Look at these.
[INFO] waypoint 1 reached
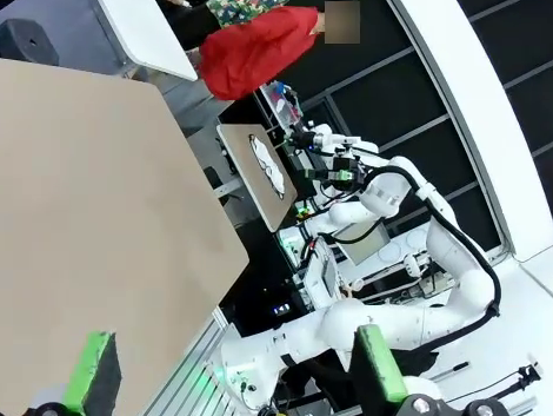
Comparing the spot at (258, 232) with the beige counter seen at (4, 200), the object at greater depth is the spot at (258, 232).
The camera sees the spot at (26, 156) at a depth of 1.8 ft.
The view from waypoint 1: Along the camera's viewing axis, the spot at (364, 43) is 14.8 ft out.
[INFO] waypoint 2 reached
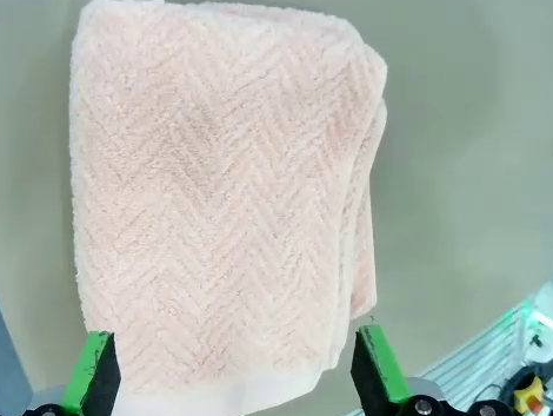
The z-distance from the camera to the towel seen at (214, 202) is 0.8 ft.
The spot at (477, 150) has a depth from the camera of 1.4 ft.
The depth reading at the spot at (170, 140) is 0.7 ft.
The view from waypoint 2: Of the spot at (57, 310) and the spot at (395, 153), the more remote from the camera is the spot at (395, 153).
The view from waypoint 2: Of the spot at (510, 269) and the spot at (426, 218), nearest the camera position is the spot at (426, 218).
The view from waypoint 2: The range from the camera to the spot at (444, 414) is 0.3 ft.
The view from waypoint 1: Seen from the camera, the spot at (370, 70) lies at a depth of 15.0 ft.
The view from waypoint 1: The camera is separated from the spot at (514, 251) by 14.5 ft.
